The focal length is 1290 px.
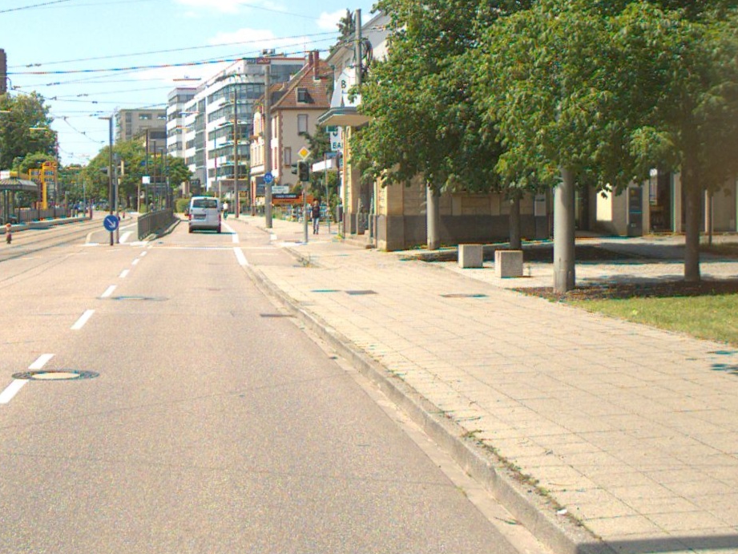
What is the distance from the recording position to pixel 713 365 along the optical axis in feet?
37.0

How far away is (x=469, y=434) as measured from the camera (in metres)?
8.38

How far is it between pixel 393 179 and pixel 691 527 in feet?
94.2

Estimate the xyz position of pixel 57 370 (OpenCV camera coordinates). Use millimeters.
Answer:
(-2980, 856, 12208)

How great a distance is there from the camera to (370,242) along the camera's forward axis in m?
42.9

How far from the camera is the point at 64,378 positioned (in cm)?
1171

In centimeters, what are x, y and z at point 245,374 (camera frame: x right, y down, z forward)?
(-115, 87, 1210)

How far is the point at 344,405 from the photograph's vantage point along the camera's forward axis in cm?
1047

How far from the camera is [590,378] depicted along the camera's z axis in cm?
1083

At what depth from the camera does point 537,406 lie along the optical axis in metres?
9.39

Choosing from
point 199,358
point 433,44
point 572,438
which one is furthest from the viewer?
point 433,44

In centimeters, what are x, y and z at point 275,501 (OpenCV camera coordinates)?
(-50, 114, 696)

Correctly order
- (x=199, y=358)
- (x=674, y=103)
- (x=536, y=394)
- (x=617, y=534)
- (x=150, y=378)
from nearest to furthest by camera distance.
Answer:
(x=617, y=534)
(x=536, y=394)
(x=150, y=378)
(x=199, y=358)
(x=674, y=103)

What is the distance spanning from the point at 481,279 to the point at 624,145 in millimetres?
6206

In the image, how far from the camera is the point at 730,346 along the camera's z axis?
1267 centimetres

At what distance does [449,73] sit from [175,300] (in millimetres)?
12233

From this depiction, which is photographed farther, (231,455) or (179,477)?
(231,455)

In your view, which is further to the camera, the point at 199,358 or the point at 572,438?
the point at 199,358

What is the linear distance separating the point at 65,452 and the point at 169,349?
602cm

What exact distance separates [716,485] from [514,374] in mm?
4442

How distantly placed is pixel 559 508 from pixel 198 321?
12.1 m

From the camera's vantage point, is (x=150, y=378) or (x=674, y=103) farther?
(x=674, y=103)

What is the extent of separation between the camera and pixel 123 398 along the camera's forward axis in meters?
10.4
